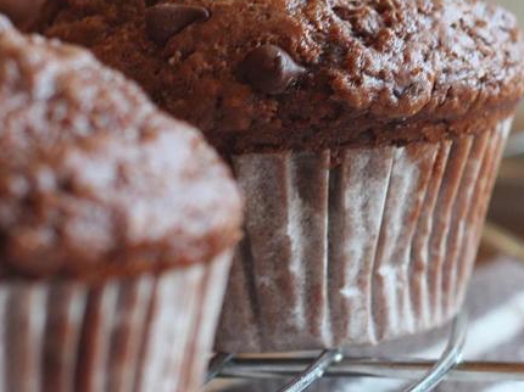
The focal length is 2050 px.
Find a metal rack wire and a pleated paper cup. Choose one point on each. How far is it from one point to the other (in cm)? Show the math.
Metal rack wire: pixel (442, 363), depth ≈ 31.1 cm
Pleated paper cup: pixel (357, 241), depth ≈ 31.1 cm
Difference across the image ≈ 2.3 cm
Depth difference = 31.1 − 31.1 = 0.0 cm
Straight-line distance = √(difference across the image² + depth difference²) = √(2.3² + 0.0²) = 2.3 cm
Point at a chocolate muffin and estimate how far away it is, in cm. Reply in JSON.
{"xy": [317, 102], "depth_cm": 29.4}
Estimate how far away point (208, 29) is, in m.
0.295
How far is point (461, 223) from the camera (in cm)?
32.6
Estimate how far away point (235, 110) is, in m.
0.291
